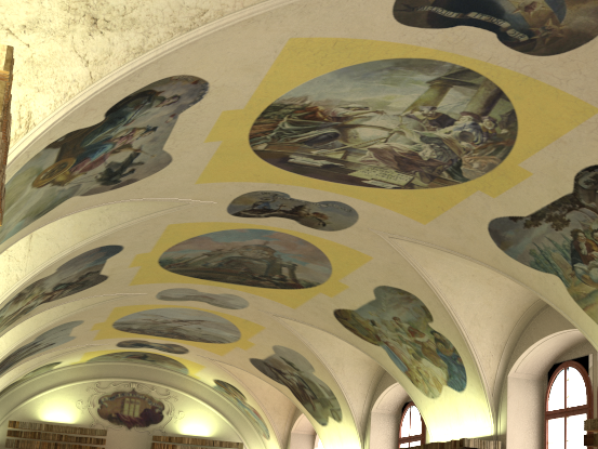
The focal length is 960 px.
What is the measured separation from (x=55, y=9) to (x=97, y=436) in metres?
27.2

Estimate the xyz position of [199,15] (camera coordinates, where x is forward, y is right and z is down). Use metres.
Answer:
(10.28, -1.04, -2.18)

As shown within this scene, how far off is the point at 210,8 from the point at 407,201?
7268 millimetres

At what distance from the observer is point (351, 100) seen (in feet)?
43.7

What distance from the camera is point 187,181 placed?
15911 millimetres

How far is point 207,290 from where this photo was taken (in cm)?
2439

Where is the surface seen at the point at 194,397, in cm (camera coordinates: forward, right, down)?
(3610, -398, 656)

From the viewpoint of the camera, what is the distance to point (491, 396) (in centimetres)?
2051

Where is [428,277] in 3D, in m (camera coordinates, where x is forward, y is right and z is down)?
(19.25, 2.62, 1.07)

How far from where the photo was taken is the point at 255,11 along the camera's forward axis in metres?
10.4

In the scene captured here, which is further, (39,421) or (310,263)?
(39,421)

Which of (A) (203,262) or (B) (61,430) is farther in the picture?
(B) (61,430)

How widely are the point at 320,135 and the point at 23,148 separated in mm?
5232

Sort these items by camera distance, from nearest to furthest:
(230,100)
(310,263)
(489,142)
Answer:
(230,100)
(489,142)
(310,263)

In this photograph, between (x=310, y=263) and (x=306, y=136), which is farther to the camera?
(x=310, y=263)

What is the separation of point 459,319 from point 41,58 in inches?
472

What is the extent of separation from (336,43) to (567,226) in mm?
5617

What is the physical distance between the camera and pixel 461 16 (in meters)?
11.1

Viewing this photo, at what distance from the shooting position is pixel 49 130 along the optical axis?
1061 cm

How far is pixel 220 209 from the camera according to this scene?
17891 mm

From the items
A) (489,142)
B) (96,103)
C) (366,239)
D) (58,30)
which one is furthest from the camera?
(366,239)

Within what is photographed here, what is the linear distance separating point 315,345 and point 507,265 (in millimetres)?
10296

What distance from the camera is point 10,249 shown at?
1738 cm
